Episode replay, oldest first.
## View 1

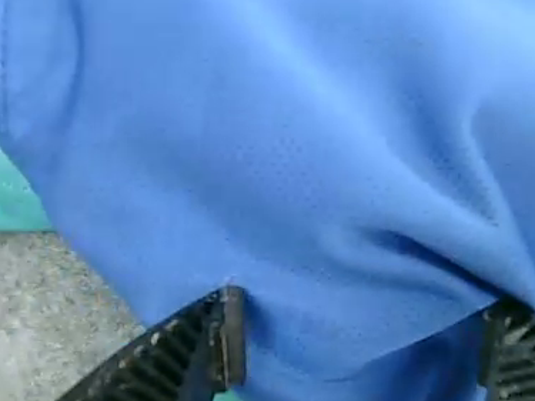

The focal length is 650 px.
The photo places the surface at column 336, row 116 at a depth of 11.5 centimetres.
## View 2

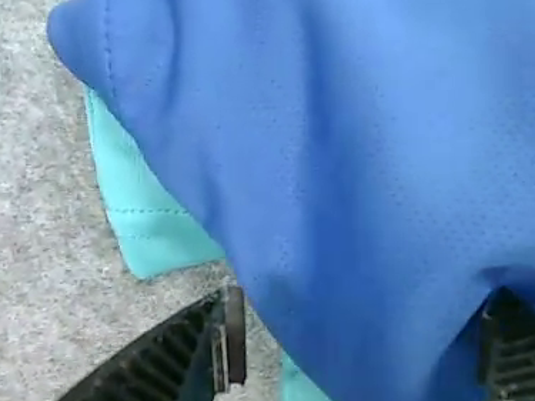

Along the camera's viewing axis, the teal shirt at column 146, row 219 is 16.4 centimetres out.
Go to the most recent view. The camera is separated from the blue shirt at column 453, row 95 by 10.5 centimetres.
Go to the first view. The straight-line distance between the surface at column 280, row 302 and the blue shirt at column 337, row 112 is 3.8 centimetres.
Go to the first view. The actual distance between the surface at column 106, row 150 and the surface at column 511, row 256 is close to 8.1 centimetres.
